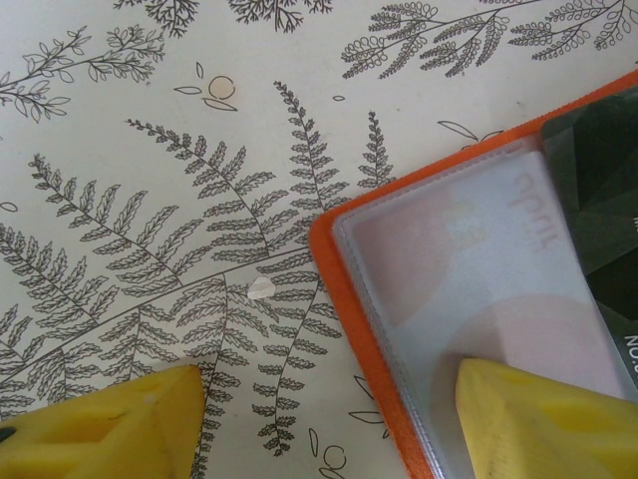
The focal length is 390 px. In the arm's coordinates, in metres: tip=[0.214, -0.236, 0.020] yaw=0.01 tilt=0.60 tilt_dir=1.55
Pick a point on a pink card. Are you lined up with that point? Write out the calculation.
Pink card: pixel (478, 289)
Where the gripper would land if lowered vertically: (329, 376)
Error right in the picture ≈ 0.038 m
Error up in the picture ≈ 0.022 m
Picture right, in the arm's axes = (cos(yaw), sin(yaw)) = (cos(0.01), sin(0.01)) = (1.000, 0.010)
Picture up, in the arm's axes = (-sin(yaw), cos(yaw)) = (-0.010, 1.000)
Move = error right × picture right + error up × picture up = 0.038 × (1.000, 0.010) + 0.022 × (-0.010, 1.000) = (0.038, 0.022) m
New position = tip + move = (0.214, -0.236) + (0.038, 0.022) = (0.252, -0.214) m
Length of the move = √(0.038² + 0.022²) = 0.044 m
Lined up (within 0.02 m)? 0.044 ≥ 0.02, so no
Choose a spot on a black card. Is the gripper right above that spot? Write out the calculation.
Black card: pixel (598, 190)
Where the gripper would land if lowered vertically: (329, 376)
Error right in the picture ≈ 0.067 m
Error up in the picture ≈ 0.045 m
Picture right, in the arm's axes = (cos(yaw), sin(yaw)) = (cos(0.01), sin(0.01)) = (1.000, 0.010)
Picture up, in the arm's axes = (-sin(yaw), cos(yaw)) = (-0.010, 1.000)
Move = error right × picture right + error up × picture up = 0.067 × (1.000, 0.010) + 0.045 × (-0.010, 1.000) = (0.067, 0.046) m
New position = tip + move = (0.214, -0.236) + (0.067, 0.046) = (0.281, -0.190) m
Length of the move = √(0.067² + 0.046²) = 0.081 m
Lined up (within 0.02 m)? 0.081 ≥ 0.02, so no
